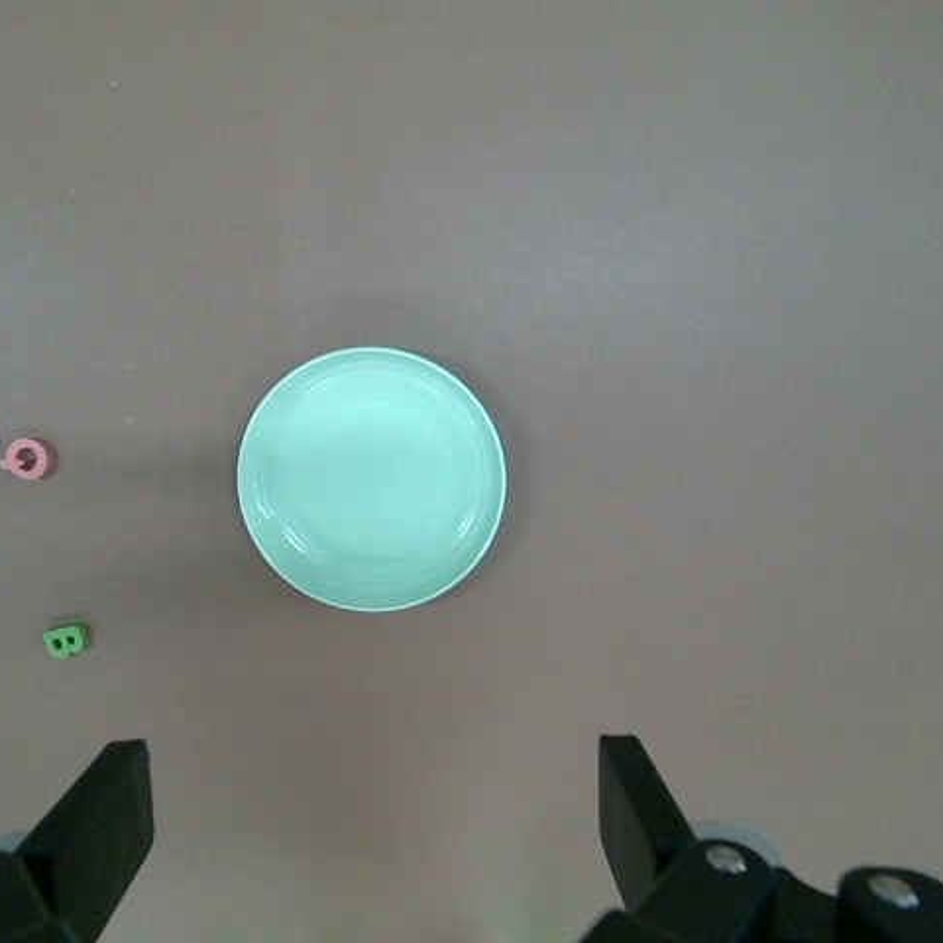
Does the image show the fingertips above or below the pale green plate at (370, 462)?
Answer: below
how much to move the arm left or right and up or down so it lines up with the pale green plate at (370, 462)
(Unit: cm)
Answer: left 2.7 centimeters; up 2.0 centimeters
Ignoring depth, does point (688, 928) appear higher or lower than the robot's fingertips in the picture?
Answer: lower
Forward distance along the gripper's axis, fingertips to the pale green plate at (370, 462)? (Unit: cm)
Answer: 42.2 centimeters
